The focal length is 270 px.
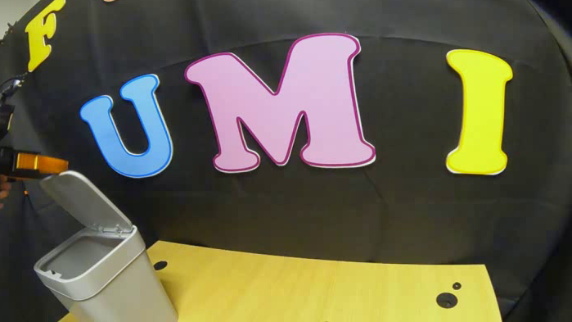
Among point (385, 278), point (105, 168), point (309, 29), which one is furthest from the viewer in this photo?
point (105, 168)

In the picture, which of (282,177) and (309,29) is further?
(282,177)

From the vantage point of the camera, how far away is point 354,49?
42.6 centimetres

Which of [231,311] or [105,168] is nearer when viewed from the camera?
[231,311]

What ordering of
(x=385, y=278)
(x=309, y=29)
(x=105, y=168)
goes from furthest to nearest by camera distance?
(x=105, y=168)
(x=385, y=278)
(x=309, y=29)

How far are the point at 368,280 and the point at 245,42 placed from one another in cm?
66.8

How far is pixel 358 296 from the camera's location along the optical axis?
520 millimetres

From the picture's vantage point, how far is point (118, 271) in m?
0.36

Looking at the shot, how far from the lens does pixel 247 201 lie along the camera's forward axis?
64.0 cm

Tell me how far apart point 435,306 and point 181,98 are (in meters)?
0.80

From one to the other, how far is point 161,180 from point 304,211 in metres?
0.42

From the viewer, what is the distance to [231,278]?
0.63m

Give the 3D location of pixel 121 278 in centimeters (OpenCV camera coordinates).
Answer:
(-30.3, 23.4, 36.8)

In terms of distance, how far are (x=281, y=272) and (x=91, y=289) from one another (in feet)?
1.56

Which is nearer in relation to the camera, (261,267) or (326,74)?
(326,74)

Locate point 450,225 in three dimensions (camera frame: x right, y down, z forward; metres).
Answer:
(0.390, 0.141, 0.510)

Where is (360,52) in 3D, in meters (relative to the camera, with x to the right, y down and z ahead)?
(0.138, -0.228, 0.427)

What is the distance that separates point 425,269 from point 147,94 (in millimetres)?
879

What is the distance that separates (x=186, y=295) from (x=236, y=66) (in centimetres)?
63.6

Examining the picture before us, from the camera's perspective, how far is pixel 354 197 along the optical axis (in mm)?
551

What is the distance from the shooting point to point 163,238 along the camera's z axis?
31.43 inches

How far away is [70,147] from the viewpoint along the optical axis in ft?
2.46

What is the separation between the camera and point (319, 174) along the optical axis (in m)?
0.55
